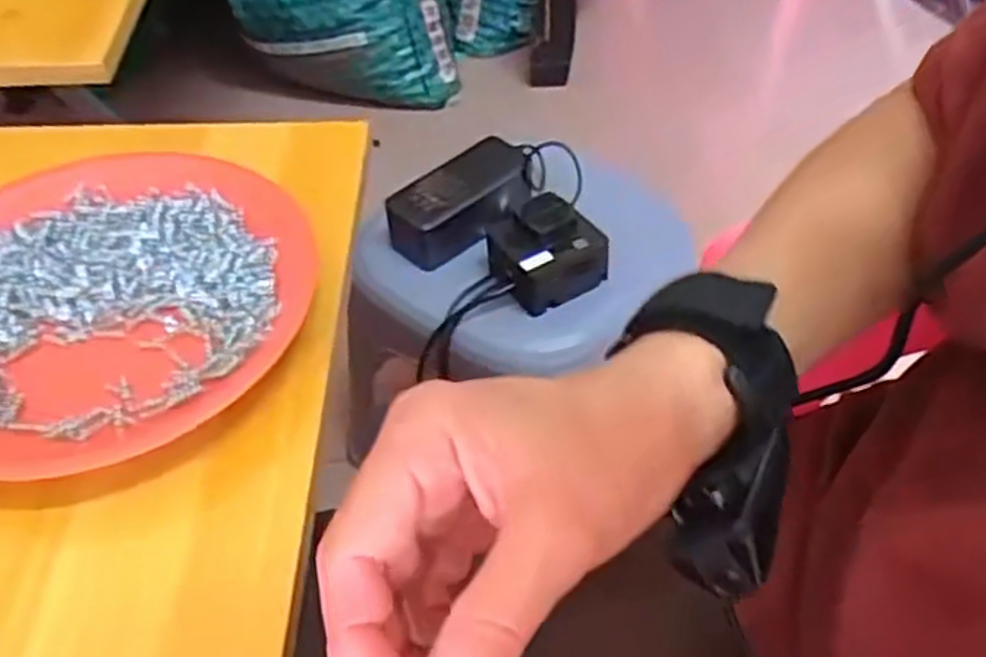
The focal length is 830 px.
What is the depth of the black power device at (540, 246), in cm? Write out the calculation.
Endpoints: (511, 295), (599, 229)
Physical span: about 8.9 cm
Span in the image = sqrt((599 - 511)^2 + (295 - 229)^2) = 110 px
Depth = focal length * physical span / span in the image = 830 * 8.9 / 110 = 67.2 cm
